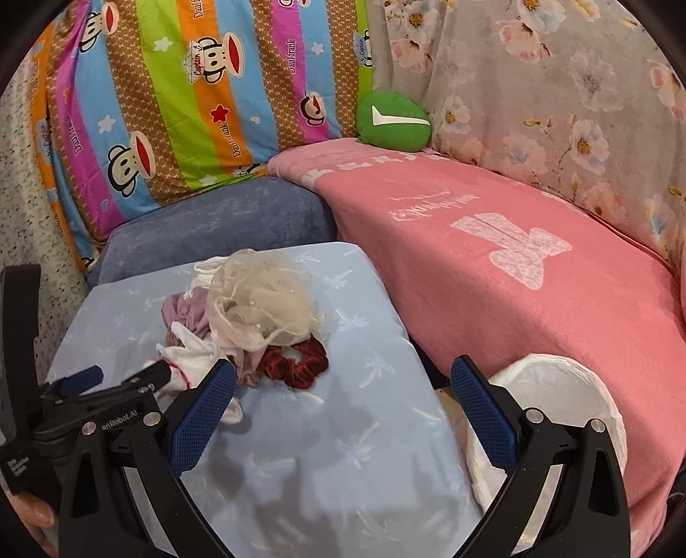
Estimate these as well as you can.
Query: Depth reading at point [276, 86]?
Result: ~75.0 centimetres
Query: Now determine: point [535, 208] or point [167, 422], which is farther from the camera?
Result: Point [535, 208]
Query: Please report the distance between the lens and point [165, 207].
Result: ~78.2 centimetres
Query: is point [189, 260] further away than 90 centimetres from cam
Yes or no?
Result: No
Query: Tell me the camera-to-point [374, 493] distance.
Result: ~18.7 centimetres
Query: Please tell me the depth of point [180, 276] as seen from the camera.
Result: ~44.7 centimetres
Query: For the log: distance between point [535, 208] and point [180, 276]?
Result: ~88.9 centimetres
